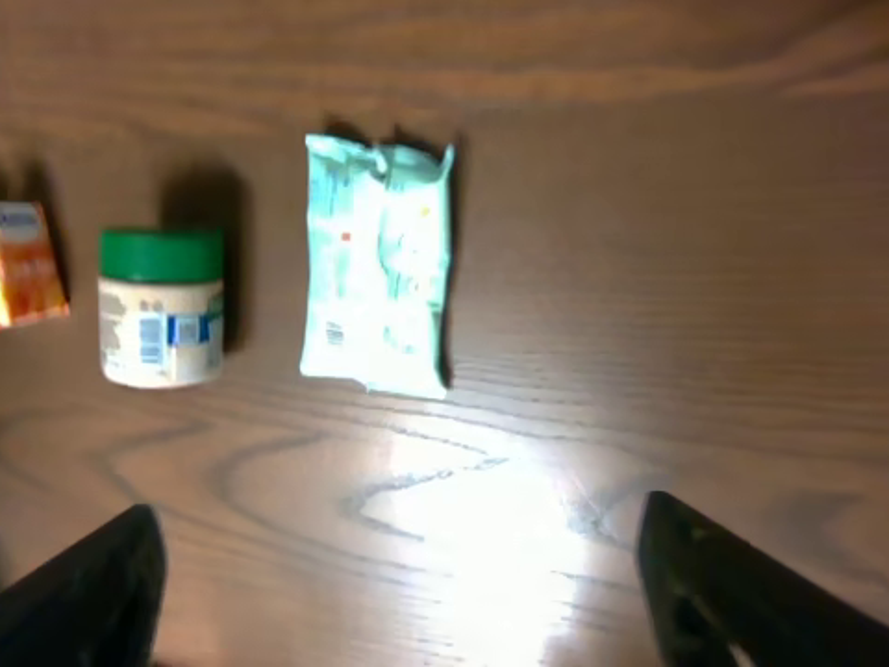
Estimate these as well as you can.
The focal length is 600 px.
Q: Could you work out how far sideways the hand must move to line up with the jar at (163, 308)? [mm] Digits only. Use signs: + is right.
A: -118
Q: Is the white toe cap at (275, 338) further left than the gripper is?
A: not in frame
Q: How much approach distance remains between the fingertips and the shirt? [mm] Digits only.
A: not visible
